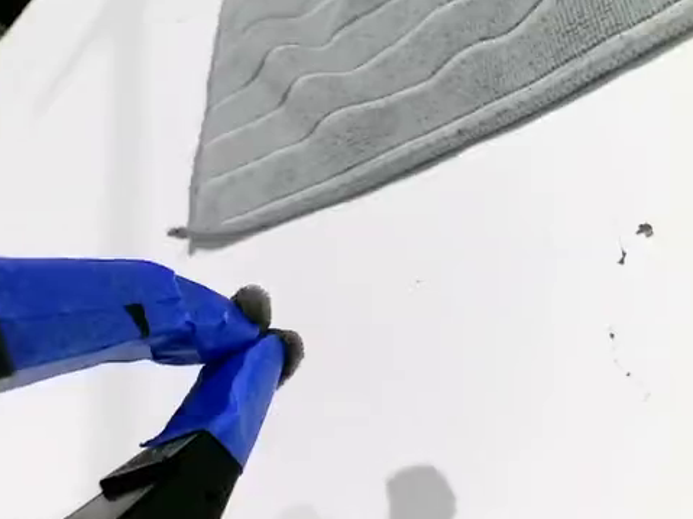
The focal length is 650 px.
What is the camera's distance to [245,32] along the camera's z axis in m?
0.318

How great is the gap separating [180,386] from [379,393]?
0.306 ft

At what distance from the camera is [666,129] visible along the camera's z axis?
16.9 centimetres

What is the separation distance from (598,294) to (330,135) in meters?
0.121

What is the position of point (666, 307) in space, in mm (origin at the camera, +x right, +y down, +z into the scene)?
(75, 11, 156)

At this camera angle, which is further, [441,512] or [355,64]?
[355,64]

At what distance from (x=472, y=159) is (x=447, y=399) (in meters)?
0.075

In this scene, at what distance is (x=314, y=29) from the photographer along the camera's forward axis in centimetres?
28.1

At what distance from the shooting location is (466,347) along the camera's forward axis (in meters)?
0.187

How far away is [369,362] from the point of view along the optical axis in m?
0.207

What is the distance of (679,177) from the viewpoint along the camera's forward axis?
16.3 cm

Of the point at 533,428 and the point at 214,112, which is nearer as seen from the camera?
the point at 533,428

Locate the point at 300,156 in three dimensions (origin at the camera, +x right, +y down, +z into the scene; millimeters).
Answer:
(-18, -40, 258)

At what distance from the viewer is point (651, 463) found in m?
0.149

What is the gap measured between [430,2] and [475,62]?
1.52 inches

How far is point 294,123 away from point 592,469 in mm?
171

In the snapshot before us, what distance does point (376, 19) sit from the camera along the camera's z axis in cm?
25.6

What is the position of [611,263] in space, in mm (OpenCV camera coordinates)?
(66, 1, 167)

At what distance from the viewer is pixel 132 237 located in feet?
1.073

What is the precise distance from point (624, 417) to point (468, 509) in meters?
0.047
